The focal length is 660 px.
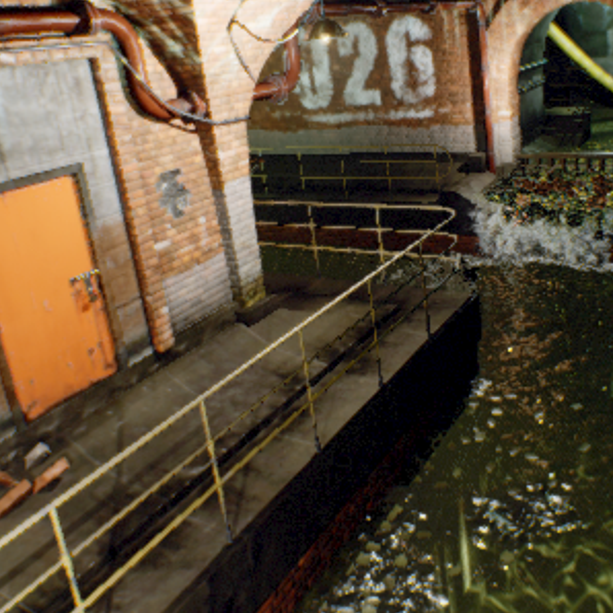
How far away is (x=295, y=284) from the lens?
10916 millimetres

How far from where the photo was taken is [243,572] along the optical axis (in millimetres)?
5765

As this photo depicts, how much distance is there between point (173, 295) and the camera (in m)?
7.87

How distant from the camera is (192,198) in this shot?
25.9ft

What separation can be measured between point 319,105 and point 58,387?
1304 cm

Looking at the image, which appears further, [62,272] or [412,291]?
[412,291]

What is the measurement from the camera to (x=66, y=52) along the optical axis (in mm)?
6145

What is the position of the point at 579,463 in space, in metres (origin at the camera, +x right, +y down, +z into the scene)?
(5.55, 3.10, 13.34)

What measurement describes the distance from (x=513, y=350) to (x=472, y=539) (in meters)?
5.65

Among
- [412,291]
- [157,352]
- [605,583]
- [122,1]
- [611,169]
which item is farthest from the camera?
[611,169]

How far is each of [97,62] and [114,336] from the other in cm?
277

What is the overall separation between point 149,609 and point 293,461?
178 centimetres

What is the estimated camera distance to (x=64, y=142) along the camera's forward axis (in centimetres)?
638

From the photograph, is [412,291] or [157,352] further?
[412,291]

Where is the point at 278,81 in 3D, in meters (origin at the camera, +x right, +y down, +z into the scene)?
(-0.35, -3.02, 8.49)

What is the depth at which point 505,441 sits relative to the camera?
14357 millimetres

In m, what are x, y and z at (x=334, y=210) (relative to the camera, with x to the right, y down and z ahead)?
(0.74, -2.44, 16.12)

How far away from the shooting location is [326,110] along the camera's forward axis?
17769mm

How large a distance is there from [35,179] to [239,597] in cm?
399

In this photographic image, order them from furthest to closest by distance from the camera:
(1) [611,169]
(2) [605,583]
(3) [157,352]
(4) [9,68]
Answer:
(1) [611,169] > (2) [605,583] > (3) [157,352] > (4) [9,68]

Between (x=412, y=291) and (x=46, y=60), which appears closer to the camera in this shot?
(x=46, y=60)

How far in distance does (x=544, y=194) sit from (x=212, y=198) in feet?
30.5

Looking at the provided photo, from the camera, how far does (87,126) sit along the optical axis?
6.54 meters
